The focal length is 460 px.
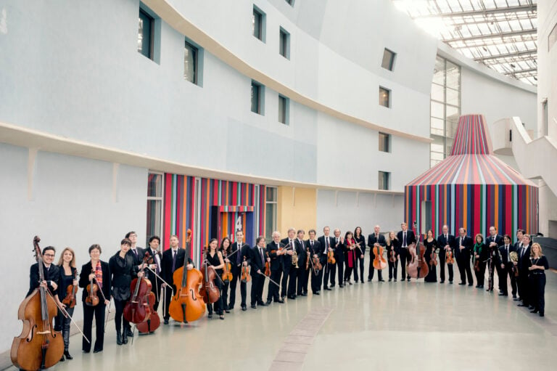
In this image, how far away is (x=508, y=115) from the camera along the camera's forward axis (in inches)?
1287

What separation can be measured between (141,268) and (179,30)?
18.7 feet

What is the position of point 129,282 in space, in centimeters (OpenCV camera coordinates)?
(-230, 150, 714)

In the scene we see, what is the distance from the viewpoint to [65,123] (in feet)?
23.7

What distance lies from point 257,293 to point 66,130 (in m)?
5.12

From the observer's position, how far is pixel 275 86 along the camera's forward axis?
580 inches

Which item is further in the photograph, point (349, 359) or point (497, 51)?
point (497, 51)

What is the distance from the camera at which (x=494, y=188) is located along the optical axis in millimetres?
18469

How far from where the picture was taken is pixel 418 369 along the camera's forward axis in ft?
20.8

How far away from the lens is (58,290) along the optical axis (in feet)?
20.4

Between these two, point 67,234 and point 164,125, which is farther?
point 164,125

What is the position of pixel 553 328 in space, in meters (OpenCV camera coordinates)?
(5.15, 2.68, 8.66)

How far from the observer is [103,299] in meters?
6.67

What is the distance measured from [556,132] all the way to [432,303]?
21.4 feet

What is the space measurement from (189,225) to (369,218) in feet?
42.5

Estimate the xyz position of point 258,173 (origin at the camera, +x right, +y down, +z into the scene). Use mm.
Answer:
(-615, -358, 14242)

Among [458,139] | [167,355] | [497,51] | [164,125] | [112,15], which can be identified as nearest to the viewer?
[167,355]

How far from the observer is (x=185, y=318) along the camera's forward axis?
793 cm

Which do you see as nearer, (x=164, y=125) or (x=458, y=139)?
(x=164, y=125)

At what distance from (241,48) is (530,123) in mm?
29560

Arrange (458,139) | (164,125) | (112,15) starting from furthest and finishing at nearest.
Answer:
(458,139) → (164,125) → (112,15)

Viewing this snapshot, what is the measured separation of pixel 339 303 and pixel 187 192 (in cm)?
461

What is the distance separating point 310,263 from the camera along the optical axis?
1135 cm
